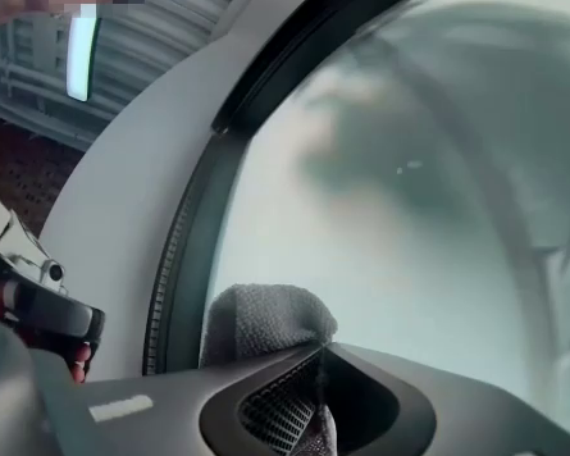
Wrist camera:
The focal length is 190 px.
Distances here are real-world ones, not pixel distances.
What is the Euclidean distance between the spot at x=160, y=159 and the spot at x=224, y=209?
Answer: It comes to 24.5 centimeters.
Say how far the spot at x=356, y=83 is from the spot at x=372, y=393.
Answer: Roughly 28.0 centimeters.
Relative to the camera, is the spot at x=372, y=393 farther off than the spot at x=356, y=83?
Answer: no
